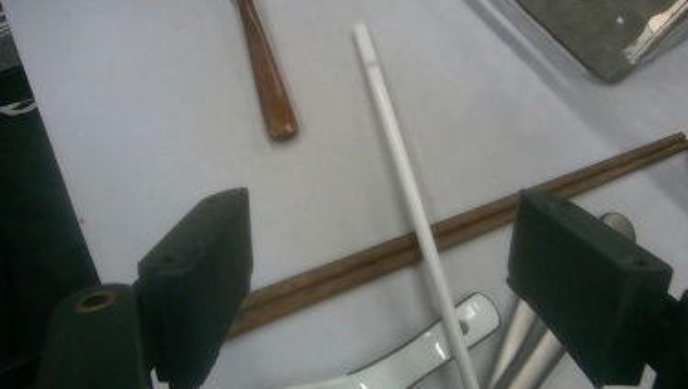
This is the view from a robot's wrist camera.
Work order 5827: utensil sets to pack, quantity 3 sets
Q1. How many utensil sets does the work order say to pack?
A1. 3 sets

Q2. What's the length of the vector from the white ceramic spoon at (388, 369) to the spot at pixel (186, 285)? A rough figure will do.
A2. approximately 0.12 meters

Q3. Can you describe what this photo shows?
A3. Several utensils lie on a pale surface, seen between the two dark jaws of a gripper. There is a pair of brown wooden chopsticks with a thin white stick across them, along with a white handle, some metal handles and the end of a brown wooden handle. Part of a clear container shows in the top right corner.

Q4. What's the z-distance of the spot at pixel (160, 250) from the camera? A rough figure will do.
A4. approximately 0.07 meters

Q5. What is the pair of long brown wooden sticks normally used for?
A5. Picking up food.

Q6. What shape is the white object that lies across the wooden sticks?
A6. It is a long, thin, straight rod.

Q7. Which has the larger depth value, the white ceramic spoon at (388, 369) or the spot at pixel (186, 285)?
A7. the white ceramic spoon at (388, 369)

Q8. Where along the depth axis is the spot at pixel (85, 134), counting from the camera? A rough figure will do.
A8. approximately 0.21 meters

